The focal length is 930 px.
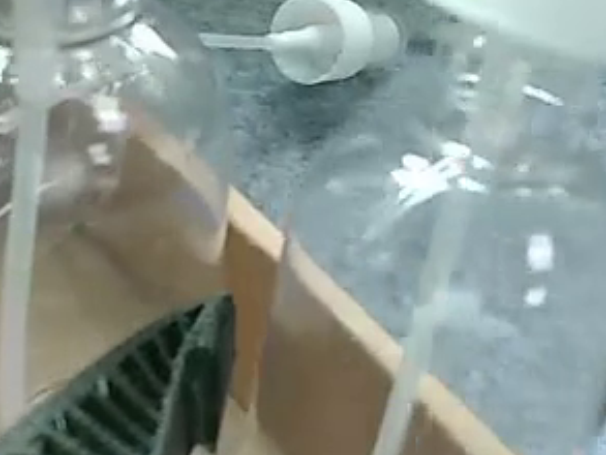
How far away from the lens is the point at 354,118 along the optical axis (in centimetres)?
25.2

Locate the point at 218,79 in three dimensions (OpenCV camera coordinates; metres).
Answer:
(-0.023, -0.040, 0.252)

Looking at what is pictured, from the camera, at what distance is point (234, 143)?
0.778 feet

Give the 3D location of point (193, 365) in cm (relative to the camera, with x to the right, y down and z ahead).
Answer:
(-1.3, 1.6, 11.1)

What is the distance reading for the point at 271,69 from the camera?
0.260m

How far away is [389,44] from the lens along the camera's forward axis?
26.0 centimetres

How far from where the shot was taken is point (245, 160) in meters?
0.234

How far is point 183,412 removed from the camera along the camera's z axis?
0.108 metres

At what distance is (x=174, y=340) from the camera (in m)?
0.115

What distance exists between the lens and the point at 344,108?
0.833ft

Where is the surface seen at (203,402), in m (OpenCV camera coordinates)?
(-0.012, 0.021, 0.114)

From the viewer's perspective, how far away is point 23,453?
0.299 feet
